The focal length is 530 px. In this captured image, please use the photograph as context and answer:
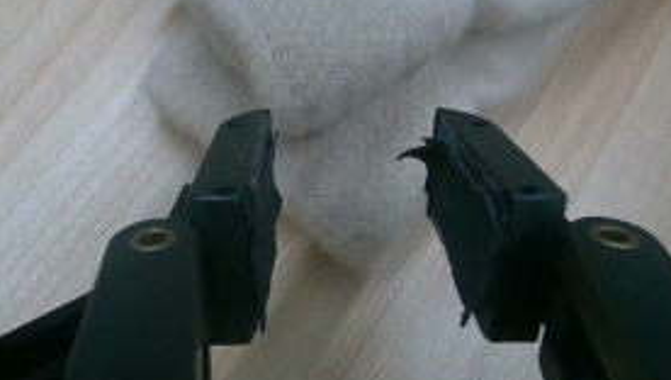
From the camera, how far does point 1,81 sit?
0.443 feet

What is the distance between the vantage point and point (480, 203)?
0.262ft

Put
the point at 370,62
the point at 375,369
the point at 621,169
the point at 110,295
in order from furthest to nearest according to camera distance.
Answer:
the point at 621,169 → the point at 375,369 → the point at 370,62 → the point at 110,295

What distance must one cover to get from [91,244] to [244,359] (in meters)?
0.046

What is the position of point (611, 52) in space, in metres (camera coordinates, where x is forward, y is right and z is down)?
(0.163, 0.085, -0.043)

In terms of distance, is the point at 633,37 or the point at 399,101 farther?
the point at 633,37

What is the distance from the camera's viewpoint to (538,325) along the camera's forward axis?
80mm

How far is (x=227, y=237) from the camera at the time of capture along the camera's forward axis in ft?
0.243

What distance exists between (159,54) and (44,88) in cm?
3.1

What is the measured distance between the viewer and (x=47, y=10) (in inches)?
5.63

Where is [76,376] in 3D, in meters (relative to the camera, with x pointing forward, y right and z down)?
(0.051, -0.025, 0.018)

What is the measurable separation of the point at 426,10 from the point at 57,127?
9.7 cm

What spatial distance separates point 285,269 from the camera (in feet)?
0.427

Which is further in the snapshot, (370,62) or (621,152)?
(621,152)

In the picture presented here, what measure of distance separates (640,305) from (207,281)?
54 millimetres

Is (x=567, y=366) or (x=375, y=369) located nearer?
(x=567, y=366)

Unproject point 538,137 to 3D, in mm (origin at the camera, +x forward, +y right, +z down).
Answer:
(151, 57, -15)

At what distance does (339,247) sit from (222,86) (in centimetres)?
4.8

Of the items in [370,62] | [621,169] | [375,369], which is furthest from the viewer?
[621,169]

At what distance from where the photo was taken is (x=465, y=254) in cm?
8.6

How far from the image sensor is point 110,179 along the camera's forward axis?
0.430ft

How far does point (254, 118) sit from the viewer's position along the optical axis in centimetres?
9.8

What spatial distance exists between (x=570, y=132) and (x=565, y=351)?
98mm
